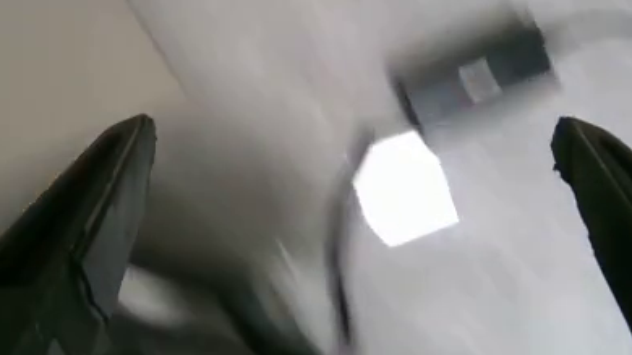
The z-distance from the camera to the small grey box seen at <475, 72> is 69 centimetres.
The point at <318, 111> appears at a camera distance of 71 centimetres.
From the look of it, the point at <561, 38> is 69 centimetres from the camera.
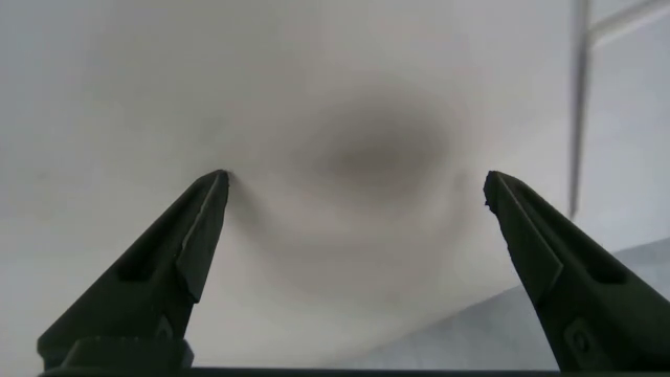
The z-distance from the camera to the point at <20, 335> is 20 centimetres.
The point at <281, 318> appears at a camera distance of 26 centimetres.
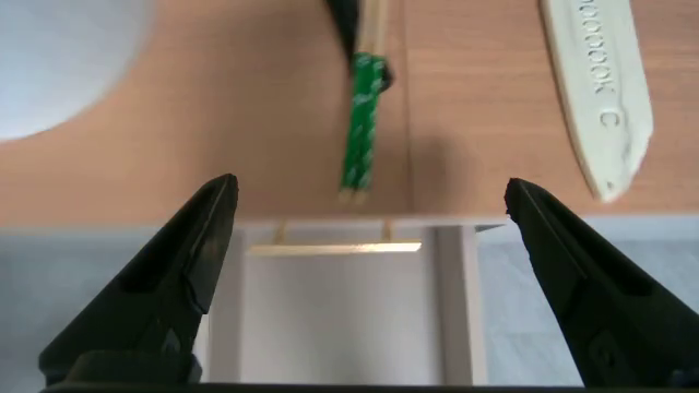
The z-distance from the camera to the spoon seen at <347, 22> is 20 centimetres.
The point at <417, 56> appears at a camera distance of 21 centimetres.
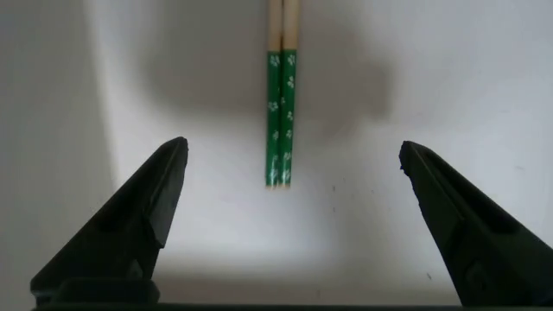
The z-distance from the camera to the point at <500, 100> is 14 centimetres.
The chopsticks seen at <280, 112> appear at a camera distance of 15 centimetres.
